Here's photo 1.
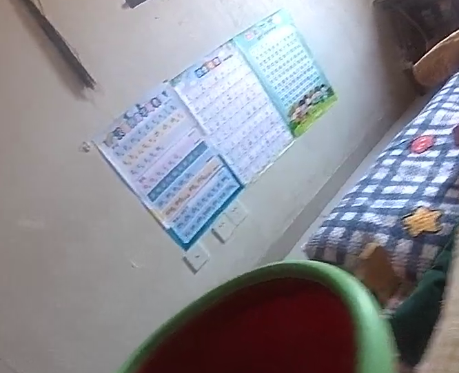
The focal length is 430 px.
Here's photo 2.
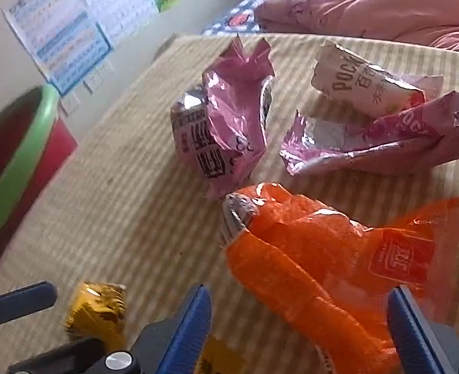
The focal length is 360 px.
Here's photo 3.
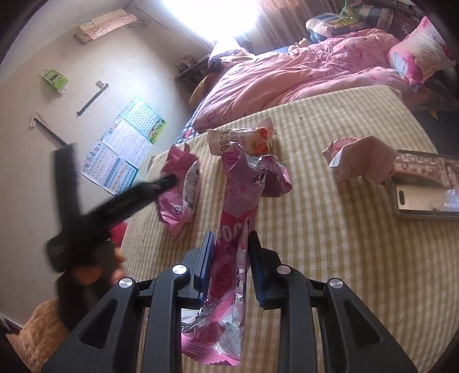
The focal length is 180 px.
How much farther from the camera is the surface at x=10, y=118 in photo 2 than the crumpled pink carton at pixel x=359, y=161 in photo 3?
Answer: 33.7 cm.
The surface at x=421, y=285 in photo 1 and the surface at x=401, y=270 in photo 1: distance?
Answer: Around 8.4 cm.
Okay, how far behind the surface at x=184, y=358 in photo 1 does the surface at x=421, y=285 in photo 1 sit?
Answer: Around 37.3 cm.
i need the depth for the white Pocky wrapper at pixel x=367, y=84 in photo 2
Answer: Around 22.6 cm.
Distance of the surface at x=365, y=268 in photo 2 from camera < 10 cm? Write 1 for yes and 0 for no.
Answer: 0
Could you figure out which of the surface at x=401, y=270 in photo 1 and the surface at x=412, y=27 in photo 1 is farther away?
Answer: The surface at x=412, y=27 in photo 1.
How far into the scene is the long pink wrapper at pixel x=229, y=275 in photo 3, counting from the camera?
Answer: Around 9.7 cm.
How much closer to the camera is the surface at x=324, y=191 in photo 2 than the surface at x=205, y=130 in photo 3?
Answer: 78.6 cm.
